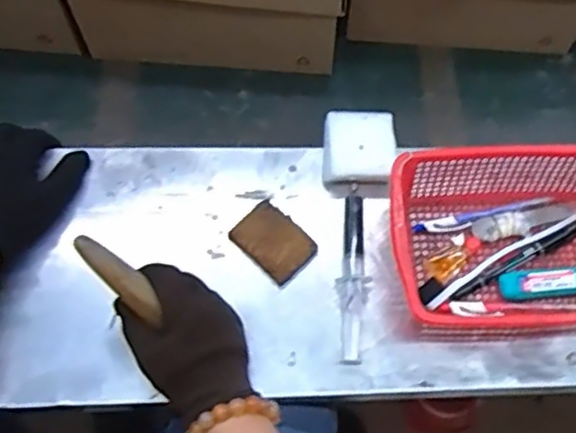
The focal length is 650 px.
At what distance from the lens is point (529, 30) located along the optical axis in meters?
0.672

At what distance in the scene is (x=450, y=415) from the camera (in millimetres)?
1135

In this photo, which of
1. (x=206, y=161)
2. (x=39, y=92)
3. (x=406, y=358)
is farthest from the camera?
(x=39, y=92)

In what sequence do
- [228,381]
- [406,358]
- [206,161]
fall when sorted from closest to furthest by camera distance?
[228,381] < [406,358] < [206,161]

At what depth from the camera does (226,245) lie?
0.588 m

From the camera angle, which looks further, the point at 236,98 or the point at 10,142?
the point at 236,98

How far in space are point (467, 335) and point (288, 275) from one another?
0.533 ft

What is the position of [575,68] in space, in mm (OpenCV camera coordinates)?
(323, -166, 695)

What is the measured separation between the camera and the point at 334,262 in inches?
22.65

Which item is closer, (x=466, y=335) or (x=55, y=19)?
(x=466, y=335)

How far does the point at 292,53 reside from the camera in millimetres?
661

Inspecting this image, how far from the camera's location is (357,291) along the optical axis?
0.555 m

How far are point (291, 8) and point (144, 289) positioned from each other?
28.7 cm

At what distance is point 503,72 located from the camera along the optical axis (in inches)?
27.41

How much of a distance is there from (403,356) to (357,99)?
27.0 cm

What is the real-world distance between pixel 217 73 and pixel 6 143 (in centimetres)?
21.2

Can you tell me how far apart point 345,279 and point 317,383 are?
0.089 meters

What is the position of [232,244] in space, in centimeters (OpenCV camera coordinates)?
(-4.8, 2.4, 58.9)

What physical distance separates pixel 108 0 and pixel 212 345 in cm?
33.3

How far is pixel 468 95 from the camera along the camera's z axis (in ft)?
2.230

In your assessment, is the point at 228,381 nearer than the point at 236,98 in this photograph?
Yes

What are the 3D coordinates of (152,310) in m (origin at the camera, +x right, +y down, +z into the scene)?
(-0.101, 0.070, 0.504)

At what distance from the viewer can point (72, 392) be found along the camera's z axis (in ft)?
1.760
